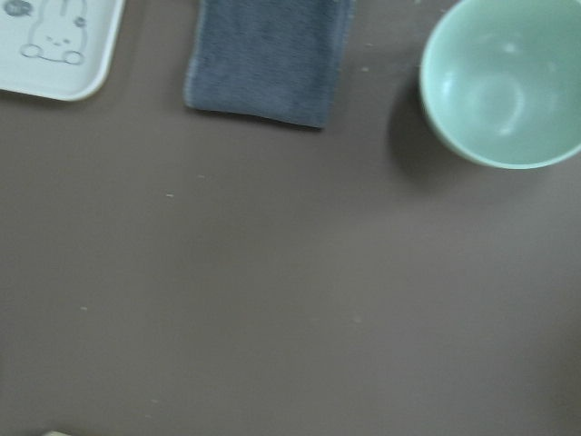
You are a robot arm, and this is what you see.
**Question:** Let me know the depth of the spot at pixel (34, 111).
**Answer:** 37.2 cm

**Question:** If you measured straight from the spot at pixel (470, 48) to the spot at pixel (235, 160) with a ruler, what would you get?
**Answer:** 20.8 cm

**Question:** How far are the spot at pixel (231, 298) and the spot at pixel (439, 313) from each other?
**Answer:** 17.0 cm

